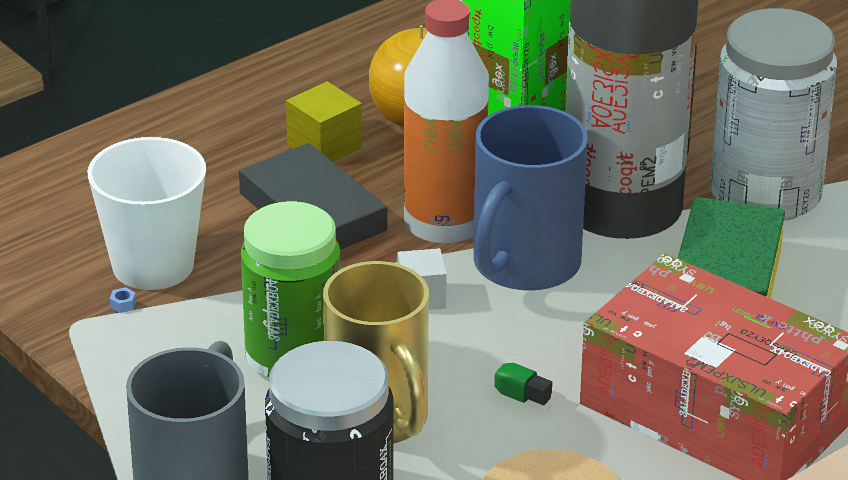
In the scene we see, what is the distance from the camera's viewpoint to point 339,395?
165.0 cm

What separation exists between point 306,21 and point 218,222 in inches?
61.42

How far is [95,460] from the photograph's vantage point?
2.81 m

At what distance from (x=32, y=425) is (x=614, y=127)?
1133 mm

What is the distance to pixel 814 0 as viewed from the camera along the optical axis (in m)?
2.22

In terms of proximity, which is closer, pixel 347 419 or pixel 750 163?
pixel 347 419

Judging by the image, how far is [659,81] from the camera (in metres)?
1.87

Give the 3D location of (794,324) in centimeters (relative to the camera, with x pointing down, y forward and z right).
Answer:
(5.4, 175.7, 23.8)

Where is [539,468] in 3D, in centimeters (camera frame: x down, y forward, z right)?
(14.5, 174.1, 7.4)

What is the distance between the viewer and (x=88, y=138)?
2.05 meters

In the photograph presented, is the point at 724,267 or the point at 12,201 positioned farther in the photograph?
the point at 12,201

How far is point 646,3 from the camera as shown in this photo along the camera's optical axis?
6.017 feet

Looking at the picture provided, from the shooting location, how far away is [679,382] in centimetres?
173.0

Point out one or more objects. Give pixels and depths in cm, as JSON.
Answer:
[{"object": "mug", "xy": [529, 197], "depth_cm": 185.2}]

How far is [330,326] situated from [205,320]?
0.17m

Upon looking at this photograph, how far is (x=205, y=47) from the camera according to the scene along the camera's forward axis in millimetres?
3452

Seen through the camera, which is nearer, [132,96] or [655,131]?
[655,131]

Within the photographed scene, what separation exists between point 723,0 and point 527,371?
53.7cm
